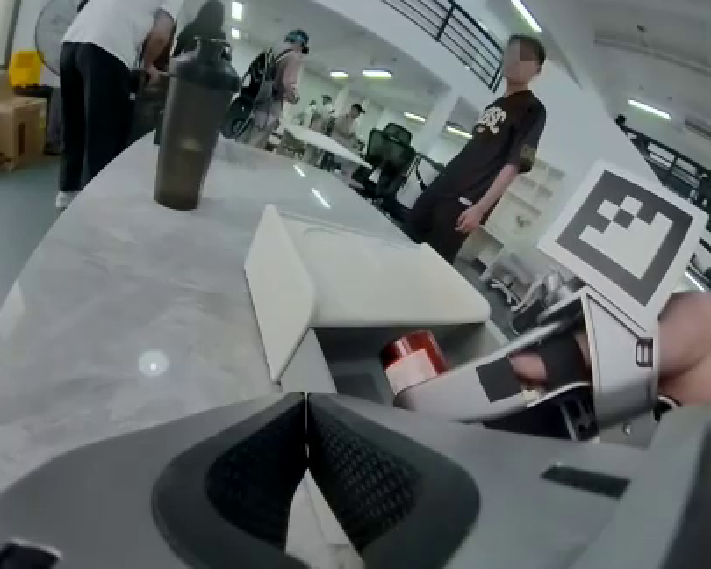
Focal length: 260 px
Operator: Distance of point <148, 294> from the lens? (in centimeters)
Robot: Approximately 18.2 cm.
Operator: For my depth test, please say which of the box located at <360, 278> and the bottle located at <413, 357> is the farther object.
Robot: The box sits farther back.
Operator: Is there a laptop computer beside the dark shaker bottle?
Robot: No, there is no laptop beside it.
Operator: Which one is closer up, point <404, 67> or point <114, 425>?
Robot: Point <114, 425> is closest.
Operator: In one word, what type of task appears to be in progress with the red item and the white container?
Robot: Storing
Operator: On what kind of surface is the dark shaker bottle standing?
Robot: A glossy grey marbled tabletop
